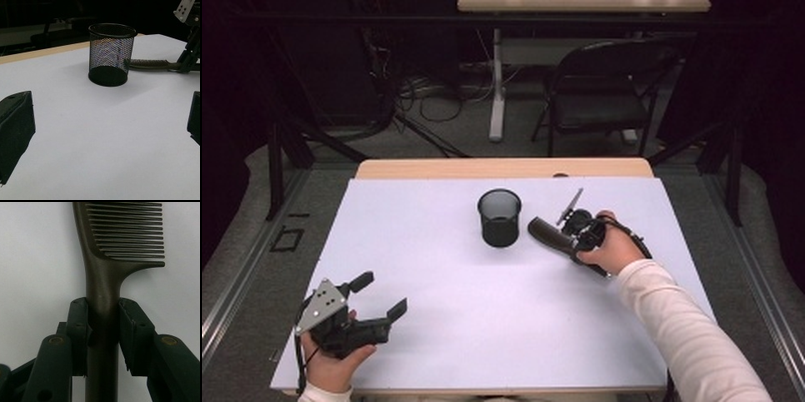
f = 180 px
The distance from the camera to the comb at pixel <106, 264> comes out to 82 millimetres.
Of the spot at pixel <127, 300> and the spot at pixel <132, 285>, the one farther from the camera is the spot at pixel <132, 285>.
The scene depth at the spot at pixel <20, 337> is 109 millimetres.
